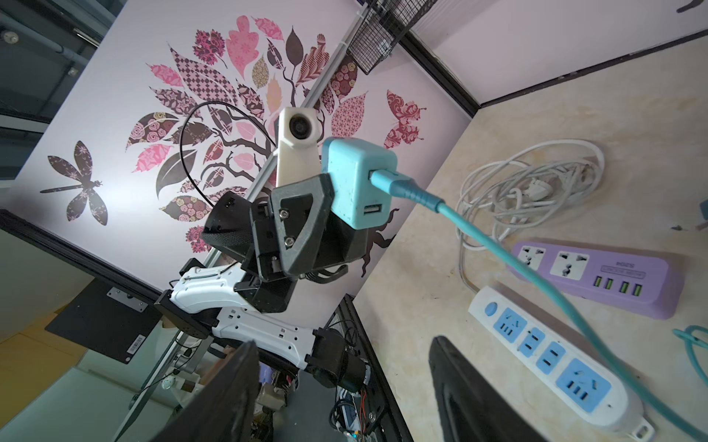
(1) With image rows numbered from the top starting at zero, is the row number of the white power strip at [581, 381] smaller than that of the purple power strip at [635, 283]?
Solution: No.
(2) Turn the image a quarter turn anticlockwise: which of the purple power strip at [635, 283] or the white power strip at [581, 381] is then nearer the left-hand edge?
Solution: The purple power strip.
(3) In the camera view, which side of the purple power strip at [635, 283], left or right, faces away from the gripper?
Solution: Right.
